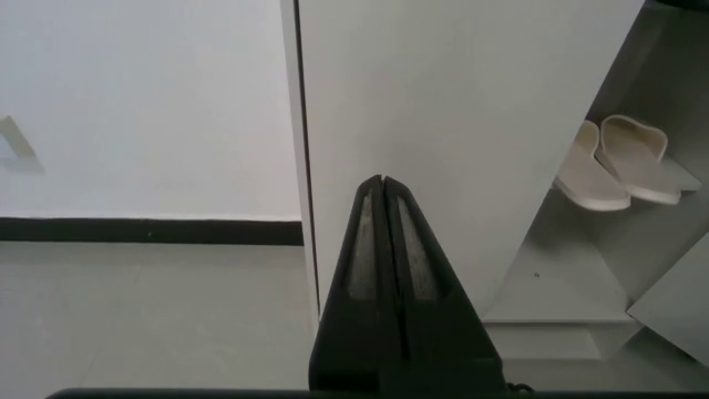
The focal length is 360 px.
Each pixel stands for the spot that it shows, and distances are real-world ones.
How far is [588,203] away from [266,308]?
0.471 metres

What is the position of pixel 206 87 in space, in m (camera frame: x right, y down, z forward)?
(-0.196, -0.157, 0.497)

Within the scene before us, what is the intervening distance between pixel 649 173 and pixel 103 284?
2.585ft

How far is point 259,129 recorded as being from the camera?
536 millimetres

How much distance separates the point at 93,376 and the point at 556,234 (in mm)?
711

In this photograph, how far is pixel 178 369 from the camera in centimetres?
52.2

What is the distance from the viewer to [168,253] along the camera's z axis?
66.8cm

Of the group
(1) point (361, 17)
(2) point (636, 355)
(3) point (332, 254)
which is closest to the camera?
(1) point (361, 17)

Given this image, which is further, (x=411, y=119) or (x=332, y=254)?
(x=332, y=254)

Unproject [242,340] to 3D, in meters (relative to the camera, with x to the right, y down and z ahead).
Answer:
(-0.165, 0.209, 0.553)

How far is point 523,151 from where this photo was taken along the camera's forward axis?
281 mm

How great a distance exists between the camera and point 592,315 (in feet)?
1.530

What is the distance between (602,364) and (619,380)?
27 millimetres

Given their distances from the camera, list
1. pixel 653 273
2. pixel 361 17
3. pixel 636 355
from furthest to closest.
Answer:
pixel 636 355
pixel 653 273
pixel 361 17

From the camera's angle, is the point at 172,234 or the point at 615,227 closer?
the point at 615,227

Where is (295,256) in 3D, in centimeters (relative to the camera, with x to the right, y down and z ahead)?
(-10.1, 9.7, 66.3)

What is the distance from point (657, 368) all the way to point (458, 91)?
57.6 centimetres

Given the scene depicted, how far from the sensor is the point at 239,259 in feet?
2.153

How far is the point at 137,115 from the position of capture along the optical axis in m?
0.527

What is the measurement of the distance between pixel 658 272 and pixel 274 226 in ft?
1.809

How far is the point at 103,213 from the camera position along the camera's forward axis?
0.648 m

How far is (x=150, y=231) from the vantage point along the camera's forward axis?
2.170ft

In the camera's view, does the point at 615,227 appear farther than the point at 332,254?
Yes
